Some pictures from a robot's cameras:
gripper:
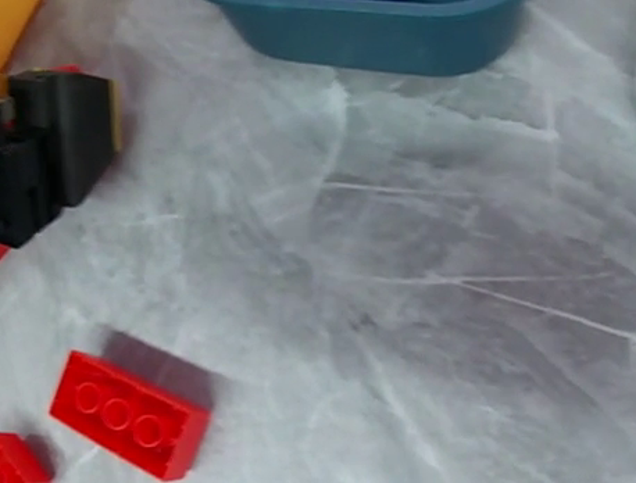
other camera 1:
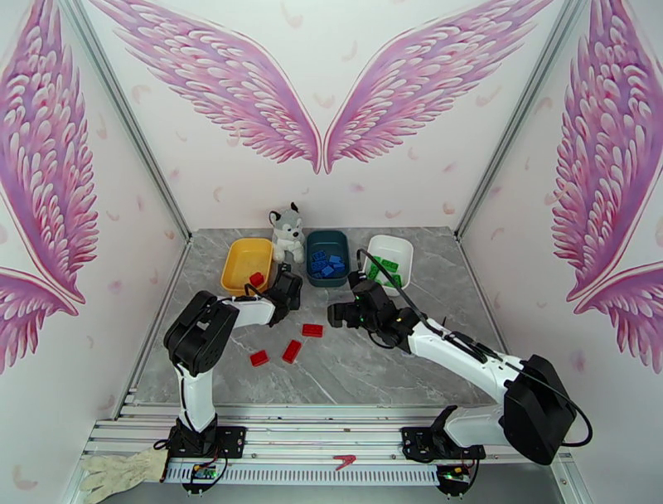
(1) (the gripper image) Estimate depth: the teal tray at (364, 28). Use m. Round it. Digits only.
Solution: 0.21
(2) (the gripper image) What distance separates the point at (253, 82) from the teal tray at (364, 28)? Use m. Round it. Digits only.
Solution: 0.08
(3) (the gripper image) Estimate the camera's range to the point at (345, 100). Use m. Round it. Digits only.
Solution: 0.26
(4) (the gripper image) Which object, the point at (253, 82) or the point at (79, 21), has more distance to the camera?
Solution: point at (79, 21)
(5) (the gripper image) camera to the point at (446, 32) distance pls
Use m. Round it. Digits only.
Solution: 0.21
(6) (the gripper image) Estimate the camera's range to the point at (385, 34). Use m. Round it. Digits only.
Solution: 0.21
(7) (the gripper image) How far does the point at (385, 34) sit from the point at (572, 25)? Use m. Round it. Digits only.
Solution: 0.11
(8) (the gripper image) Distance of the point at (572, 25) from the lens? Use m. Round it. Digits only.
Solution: 0.25
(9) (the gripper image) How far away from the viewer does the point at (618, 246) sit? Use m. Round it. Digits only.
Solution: 0.22
